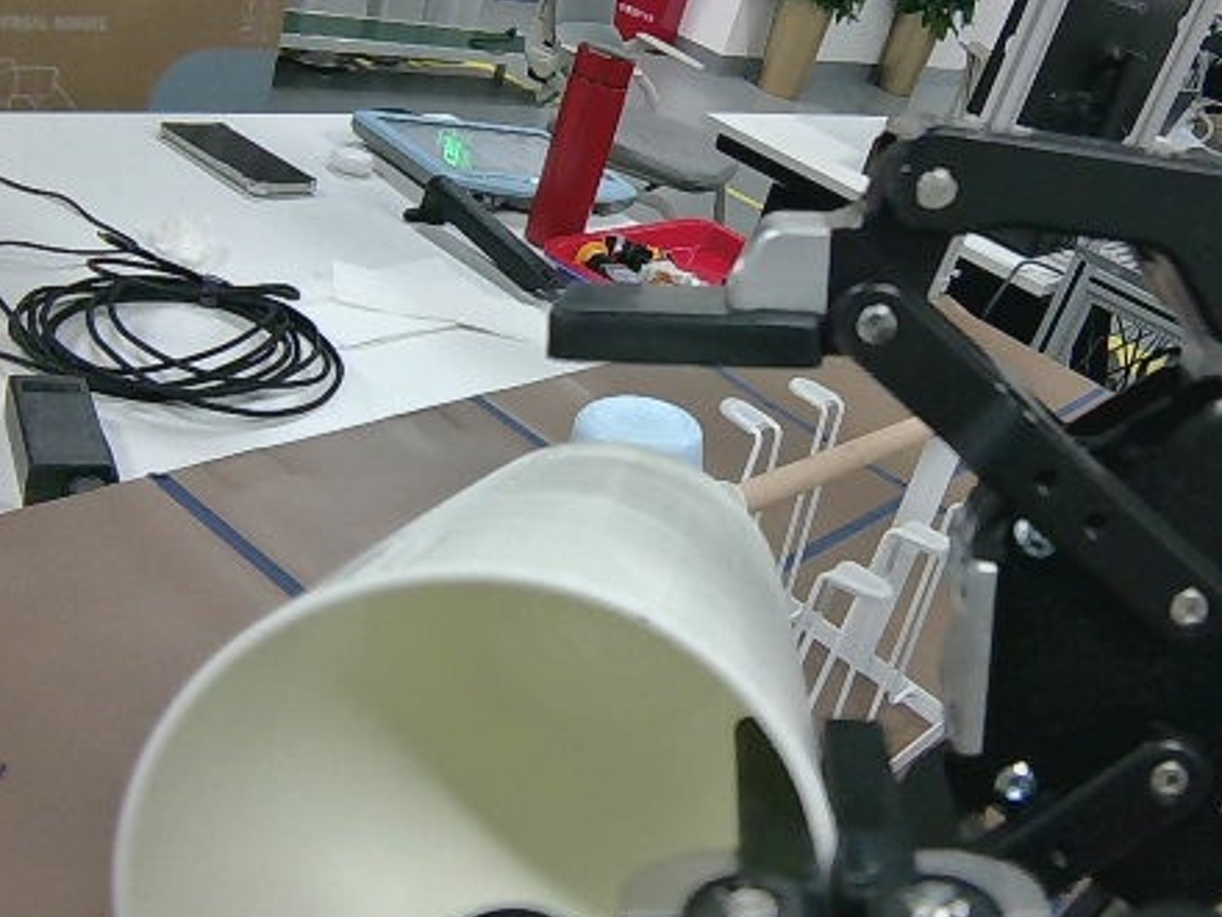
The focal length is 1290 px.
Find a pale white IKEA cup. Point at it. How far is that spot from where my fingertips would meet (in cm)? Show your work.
Where the fingertips would meet: pixel (828, 798), depth ≈ 16.0 cm
Pale white IKEA cup: pixel (484, 721), depth ≈ 20.0 cm
Forward = object depth − fingertip depth = 20.0 − 16.0 = 4.0 cm
Right of the fingertips ≈ -5.0 cm
Down from the fingertips ≈ 0.2 cm
Straight-line distance = √(forward² + right² + down²) = √(4.0² + (-5.0)² + 0.2²) = 6.4 cm
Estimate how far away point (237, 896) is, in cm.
15.3
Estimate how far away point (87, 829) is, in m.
0.477
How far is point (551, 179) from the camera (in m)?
1.365
